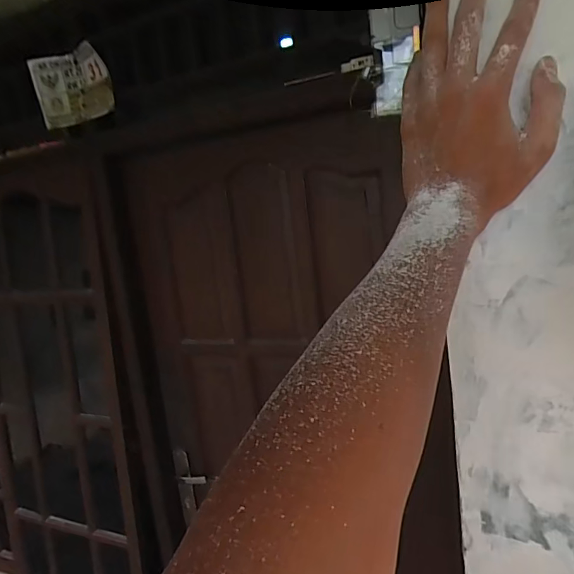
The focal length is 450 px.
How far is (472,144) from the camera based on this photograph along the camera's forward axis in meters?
0.292

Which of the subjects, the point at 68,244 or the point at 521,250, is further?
the point at 68,244

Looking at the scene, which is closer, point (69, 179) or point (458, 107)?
point (458, 107)

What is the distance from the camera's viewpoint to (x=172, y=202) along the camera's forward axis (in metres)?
1.117

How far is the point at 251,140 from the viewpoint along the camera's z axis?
989 millimetres

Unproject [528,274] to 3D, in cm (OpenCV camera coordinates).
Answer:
(17.8, -1.0, 33.0)

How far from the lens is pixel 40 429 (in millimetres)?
1407

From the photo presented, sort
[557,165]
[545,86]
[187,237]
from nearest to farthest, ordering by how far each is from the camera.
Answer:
[545,86], [557,165], [187,237]

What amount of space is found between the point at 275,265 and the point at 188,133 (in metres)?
0.368

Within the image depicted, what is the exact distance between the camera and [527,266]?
32.9 centimetres

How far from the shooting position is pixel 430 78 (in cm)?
30.6

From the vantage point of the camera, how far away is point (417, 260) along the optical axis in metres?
0.251

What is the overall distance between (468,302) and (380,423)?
21.2 cm

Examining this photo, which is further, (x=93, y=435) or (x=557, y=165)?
(x=93, y=435)

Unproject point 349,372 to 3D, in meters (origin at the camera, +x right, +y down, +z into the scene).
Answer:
(0.026, 0.035, 0.183)

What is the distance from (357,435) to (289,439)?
1.01 inches

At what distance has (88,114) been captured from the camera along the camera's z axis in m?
1.082

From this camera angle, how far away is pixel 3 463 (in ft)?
4.816

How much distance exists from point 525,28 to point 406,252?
0.541 feet

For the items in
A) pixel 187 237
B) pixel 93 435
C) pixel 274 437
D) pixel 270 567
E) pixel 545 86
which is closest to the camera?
pixel 270 567

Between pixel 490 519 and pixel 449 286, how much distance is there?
25.4 cm

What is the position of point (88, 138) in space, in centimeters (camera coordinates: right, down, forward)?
(-49.9, -37.2, 112.1)

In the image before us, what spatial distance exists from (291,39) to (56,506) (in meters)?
1.438
